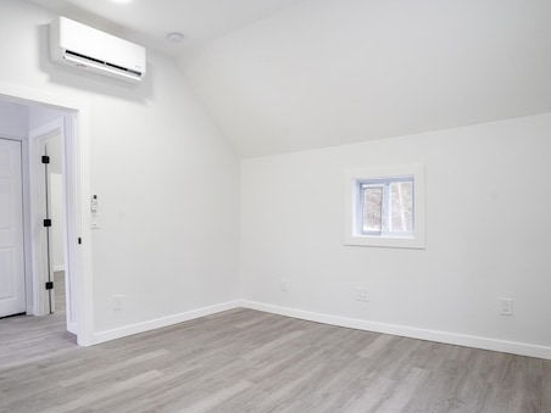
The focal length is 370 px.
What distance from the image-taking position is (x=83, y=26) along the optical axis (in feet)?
9.61

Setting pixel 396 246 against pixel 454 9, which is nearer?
pixel 454 9

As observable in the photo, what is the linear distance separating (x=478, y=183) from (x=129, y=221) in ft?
10.3

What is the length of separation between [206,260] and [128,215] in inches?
46.3

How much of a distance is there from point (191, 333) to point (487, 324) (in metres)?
2.61

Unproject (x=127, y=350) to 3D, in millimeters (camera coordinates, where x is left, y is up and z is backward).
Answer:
(1266, -1227, -3040)

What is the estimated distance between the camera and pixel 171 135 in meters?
3.94

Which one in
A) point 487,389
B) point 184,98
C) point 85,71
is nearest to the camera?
point 487,389

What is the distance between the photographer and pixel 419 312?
11.7 feet

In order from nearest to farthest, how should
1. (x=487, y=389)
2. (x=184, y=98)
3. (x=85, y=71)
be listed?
1. (x=487, y=389)
2. (x=85, y=71)
3. (x=184, y=98)

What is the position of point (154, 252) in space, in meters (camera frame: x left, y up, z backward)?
(1.25, -0.48, -3.72)

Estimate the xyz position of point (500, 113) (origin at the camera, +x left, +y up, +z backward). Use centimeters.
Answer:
(-180, 74, -323)

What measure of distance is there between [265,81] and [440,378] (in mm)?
2972

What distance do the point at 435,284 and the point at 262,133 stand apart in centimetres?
239

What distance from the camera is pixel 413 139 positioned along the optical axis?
3.64 m

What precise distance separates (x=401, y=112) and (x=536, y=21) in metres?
1.10

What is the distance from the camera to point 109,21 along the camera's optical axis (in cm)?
311

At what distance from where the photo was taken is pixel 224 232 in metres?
4.60

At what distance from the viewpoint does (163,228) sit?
3.83 metres

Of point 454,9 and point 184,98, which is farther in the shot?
point 184,98

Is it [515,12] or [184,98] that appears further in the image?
[184,98]

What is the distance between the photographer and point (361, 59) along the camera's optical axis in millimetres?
3239

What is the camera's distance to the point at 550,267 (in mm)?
3088
